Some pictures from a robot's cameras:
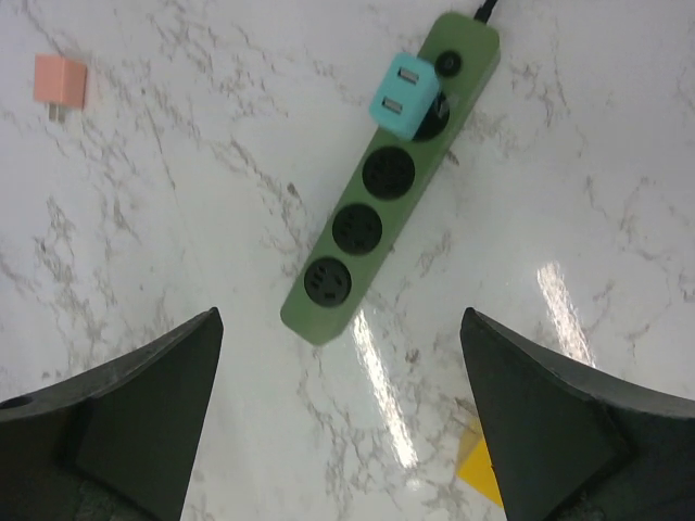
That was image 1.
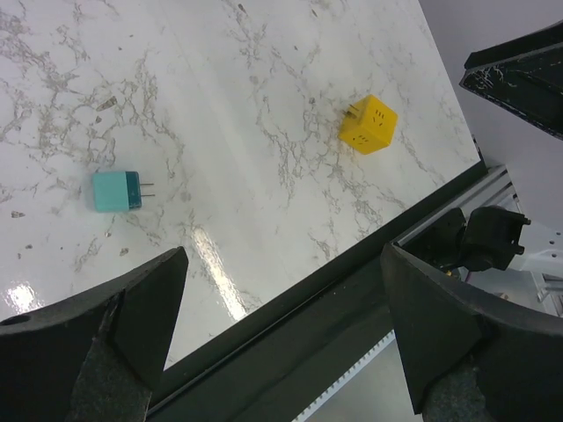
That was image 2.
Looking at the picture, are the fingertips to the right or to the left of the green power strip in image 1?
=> left
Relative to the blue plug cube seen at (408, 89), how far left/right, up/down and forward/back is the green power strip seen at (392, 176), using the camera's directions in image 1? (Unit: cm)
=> left 0.3 cm / down 3.8 cm / forward 5.4 cm
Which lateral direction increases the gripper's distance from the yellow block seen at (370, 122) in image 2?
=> left
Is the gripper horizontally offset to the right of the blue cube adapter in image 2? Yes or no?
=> yes
